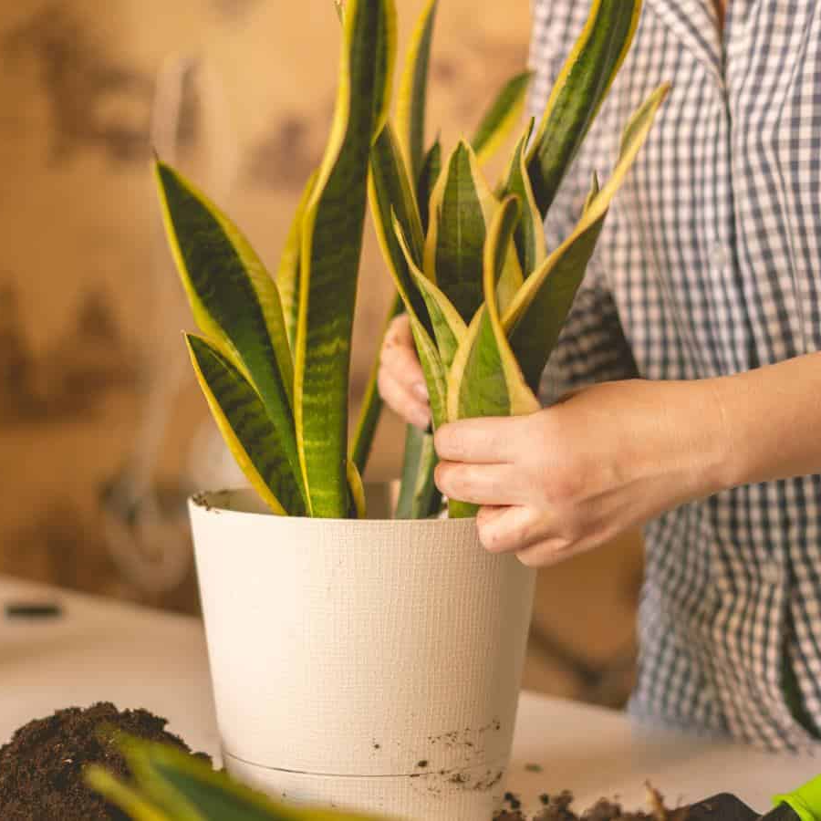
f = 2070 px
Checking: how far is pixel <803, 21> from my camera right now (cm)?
Roughly 137.6 centimeters
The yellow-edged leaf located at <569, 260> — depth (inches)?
Roughly 40.3 inches
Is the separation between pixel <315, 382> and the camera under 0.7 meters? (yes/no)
No
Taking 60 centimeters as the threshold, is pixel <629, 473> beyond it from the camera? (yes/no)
Yes
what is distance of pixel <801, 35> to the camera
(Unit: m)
Roughly 1.376 meters
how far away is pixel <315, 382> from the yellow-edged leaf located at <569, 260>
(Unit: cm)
Roughly 15.2 centimeters
